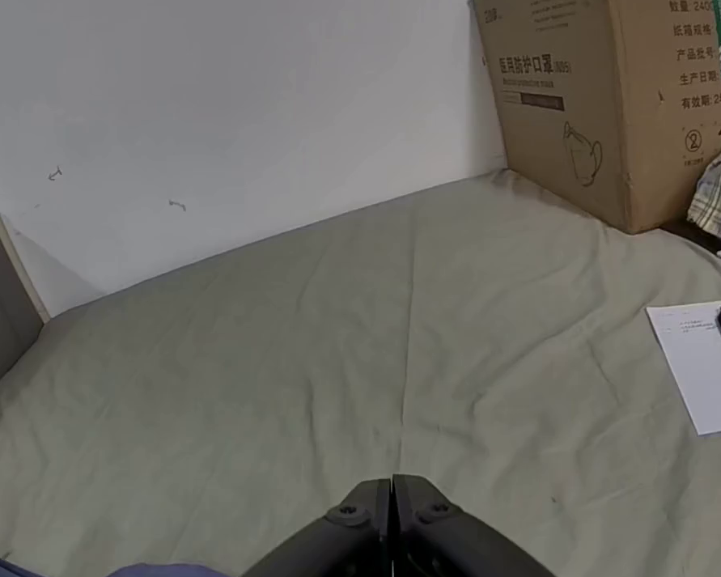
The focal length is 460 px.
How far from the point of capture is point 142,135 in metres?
1.123

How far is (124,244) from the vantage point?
1242 mm

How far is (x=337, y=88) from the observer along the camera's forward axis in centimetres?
112.3

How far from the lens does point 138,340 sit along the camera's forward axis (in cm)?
88.2

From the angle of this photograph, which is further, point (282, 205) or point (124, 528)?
point (282, 205)

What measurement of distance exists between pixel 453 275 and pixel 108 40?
1.082 metres

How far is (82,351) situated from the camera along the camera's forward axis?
927 mm

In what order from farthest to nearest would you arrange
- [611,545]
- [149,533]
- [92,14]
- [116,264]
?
1. [116,264]
2. [92,14]
3. [149,533]
4. [611,545]

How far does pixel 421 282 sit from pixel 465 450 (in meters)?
0.365

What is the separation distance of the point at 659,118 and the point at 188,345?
2.922ft

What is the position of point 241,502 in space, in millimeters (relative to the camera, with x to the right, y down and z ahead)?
(-125, 219, 433)

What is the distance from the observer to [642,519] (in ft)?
0.932

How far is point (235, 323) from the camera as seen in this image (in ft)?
2.674

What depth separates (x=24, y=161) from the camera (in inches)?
43.44

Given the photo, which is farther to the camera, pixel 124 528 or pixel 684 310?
pixel 684 310

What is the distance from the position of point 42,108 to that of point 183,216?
542 mm

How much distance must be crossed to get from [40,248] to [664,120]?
1616 mm

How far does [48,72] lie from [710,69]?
1545mm

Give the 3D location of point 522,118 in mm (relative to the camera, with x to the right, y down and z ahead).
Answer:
(385, -411, 1012)

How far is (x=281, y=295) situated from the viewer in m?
0.864

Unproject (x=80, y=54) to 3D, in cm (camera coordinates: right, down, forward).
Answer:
(-77.6, -62.6, 100.6)

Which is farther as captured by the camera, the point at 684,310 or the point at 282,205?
the point at 282,205

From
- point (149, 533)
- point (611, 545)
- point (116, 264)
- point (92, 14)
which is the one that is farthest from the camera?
point (116, 264)
